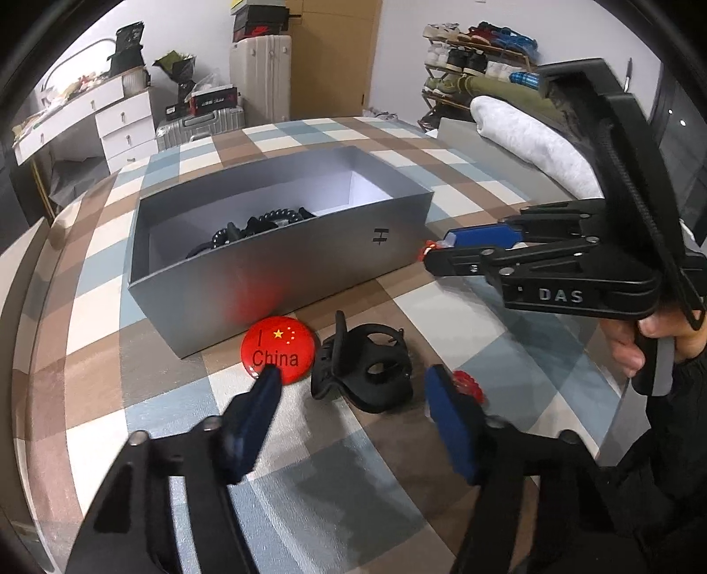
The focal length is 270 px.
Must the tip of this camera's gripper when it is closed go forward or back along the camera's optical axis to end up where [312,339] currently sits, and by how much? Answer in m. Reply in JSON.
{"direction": "forward", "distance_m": 0.024}

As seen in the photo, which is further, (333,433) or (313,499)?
(333,433)

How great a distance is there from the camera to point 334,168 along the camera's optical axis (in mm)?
218

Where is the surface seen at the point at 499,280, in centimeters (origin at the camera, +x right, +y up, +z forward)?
(6.8, 1.0, 11.3)

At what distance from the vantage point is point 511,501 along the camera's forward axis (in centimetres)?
4.2

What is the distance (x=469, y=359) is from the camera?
16.2 cm

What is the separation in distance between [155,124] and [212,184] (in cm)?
158.3

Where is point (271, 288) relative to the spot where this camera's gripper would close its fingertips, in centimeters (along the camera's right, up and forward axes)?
(-4.5, 4.2, 1.5)

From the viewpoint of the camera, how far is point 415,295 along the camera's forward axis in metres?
0.19

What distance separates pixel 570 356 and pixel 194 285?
0.871 ft

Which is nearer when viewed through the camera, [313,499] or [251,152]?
[313,499]

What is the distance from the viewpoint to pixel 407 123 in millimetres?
1767

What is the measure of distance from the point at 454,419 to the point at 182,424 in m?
0.13

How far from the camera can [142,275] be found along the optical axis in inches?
4.42

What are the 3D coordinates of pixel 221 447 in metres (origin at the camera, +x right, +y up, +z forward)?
(-0.039, -0.042, 0.064)

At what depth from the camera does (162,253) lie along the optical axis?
6.74 inches

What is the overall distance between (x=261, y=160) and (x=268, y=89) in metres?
1.55

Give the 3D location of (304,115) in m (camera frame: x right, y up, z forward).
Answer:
(-0.406, 1.533, 1.824)

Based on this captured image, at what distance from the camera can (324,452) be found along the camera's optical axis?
11.9cm

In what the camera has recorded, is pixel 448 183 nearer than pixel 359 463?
No

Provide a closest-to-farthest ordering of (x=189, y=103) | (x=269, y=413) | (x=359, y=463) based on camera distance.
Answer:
(x=269, y=413) < (x=359, y=463) < (x=189, y=103)

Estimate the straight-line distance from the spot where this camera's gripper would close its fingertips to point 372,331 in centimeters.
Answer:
2.4

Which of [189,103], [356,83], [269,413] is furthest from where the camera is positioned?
[356,83]

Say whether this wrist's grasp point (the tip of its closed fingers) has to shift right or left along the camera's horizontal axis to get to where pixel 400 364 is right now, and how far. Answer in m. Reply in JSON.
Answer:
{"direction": "right", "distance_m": 0.022}

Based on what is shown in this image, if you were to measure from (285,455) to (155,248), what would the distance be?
163 millimetres

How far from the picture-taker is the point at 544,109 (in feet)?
0.82

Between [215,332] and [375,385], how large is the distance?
0.10 metres
